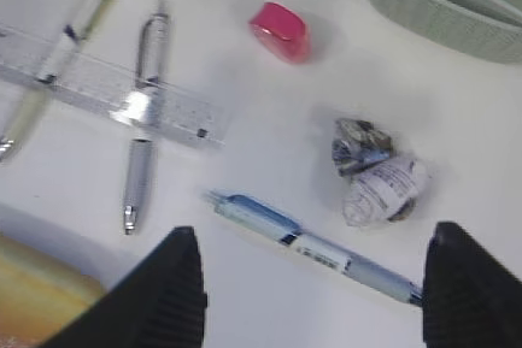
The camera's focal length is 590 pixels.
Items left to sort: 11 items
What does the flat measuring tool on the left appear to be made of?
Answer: It appears to be made of clear plastic.
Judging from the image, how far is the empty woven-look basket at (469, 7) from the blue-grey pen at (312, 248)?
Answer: approx. 15.8 cm
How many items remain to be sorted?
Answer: There are 11 items left to sort.
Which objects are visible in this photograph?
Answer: The visible objects are three pens, a ruler, a small pink object, crumpled wrappers, part of a grey-green container, a yellow-orange object and two black gripper fingers.
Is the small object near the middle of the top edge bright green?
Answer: No, the small object near the middle of the top edge is pink rather than green.
